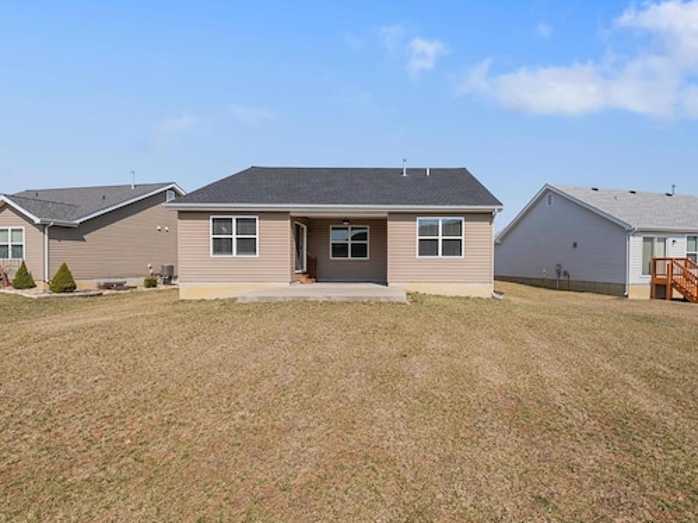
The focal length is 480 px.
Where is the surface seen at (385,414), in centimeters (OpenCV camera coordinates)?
(46, 196, 618)

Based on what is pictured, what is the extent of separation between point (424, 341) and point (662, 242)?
58.8 feet

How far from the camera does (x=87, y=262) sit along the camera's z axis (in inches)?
890

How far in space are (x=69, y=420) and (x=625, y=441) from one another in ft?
22.6

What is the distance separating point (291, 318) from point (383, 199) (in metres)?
6.84

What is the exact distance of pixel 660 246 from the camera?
22036mm

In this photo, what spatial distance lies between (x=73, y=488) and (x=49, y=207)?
843 inches

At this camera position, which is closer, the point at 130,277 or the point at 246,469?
the point at 246,469

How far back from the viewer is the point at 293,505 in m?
4.37

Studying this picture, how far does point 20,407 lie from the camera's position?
661 cm

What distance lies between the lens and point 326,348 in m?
8.86

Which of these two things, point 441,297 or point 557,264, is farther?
point 557,264

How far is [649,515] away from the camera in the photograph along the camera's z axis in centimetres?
430

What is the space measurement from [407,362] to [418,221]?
8696 millimetres

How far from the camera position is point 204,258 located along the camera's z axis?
1591 centimetres

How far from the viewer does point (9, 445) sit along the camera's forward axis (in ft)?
18.4

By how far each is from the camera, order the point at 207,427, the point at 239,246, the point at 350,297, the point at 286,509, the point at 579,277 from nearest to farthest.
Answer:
the point at 286,509 < the point at 207,427 < the point at 350,297 < the point at 239,246 < the point at 579,277

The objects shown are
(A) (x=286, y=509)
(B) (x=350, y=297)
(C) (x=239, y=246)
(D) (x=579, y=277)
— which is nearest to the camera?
(A) (x=286, y=509)

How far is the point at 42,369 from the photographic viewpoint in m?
8.10

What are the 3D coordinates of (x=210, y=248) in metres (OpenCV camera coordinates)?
(-4.62, -0.44, 15.95)

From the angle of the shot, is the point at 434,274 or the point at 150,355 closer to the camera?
the point at 150,355

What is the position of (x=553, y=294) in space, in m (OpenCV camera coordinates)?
(9.44, 1.53, 22.68)

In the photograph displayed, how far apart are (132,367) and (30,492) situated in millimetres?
3545
